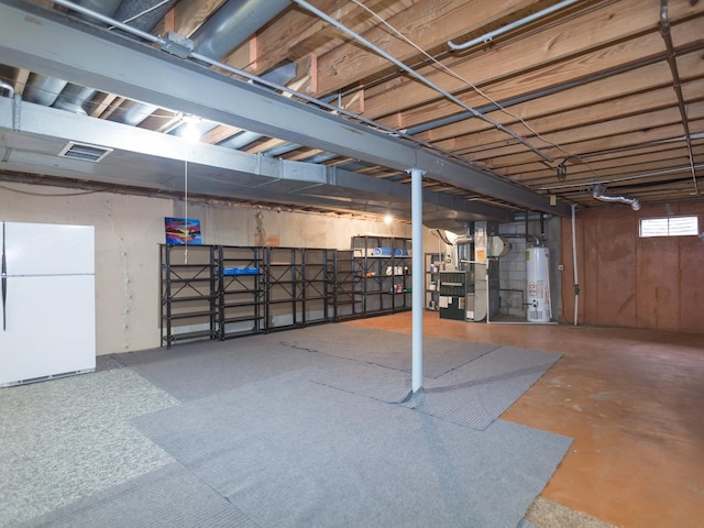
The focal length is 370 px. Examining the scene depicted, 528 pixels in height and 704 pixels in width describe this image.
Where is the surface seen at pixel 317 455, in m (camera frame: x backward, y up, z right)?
(-2.45, -1.26, -0.23)

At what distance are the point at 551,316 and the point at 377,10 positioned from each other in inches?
301

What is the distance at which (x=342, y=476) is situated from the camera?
2.21 meters

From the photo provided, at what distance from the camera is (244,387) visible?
149 inches

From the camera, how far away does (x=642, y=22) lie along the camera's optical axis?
182cm

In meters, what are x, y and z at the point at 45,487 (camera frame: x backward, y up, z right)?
(-2.13, -1.28, -1.76)

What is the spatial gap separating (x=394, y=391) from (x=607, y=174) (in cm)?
391

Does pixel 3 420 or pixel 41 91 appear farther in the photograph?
pixel 3 420

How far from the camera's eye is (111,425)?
2963 mm

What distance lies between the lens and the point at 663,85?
7.82 ft

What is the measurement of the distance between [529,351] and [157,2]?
547 cm

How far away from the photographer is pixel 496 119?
3.01 meters

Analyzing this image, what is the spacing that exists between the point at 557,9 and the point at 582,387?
11.4 ft

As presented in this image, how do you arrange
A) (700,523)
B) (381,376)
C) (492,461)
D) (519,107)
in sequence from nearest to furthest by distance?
1. (700,523)
2. (492,461)
3. (519,107)
4. (381,376)

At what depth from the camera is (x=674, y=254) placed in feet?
21.9

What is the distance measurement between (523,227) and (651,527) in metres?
7.37

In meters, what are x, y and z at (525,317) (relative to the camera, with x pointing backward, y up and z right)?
(-8.12, -1.16, 3.78)

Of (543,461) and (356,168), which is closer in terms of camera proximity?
(543,461)

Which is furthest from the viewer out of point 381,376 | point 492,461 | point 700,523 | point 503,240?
point 503,240

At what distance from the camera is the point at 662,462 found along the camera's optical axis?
7.86 feet

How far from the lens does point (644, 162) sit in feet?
13.7

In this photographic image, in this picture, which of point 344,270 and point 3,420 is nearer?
point 3,420

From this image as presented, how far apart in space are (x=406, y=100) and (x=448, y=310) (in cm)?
618
